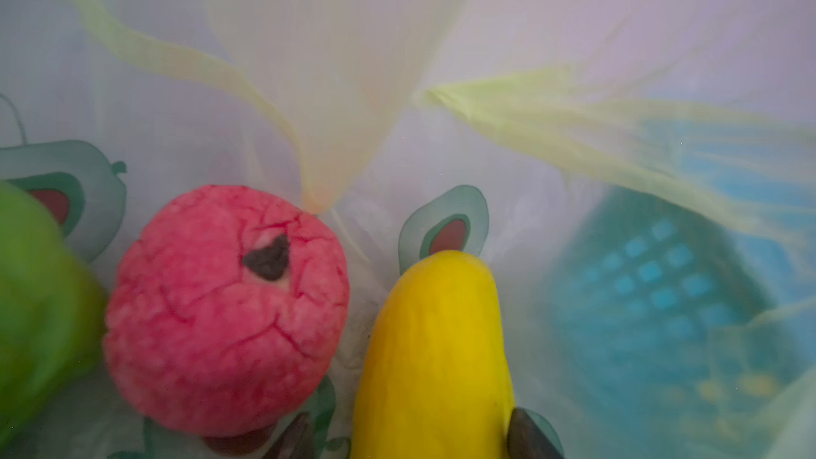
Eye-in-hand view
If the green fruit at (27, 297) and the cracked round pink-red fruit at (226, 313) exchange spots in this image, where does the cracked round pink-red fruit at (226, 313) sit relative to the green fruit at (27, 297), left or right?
Left
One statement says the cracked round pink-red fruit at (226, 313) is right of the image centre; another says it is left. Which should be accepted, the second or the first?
The second
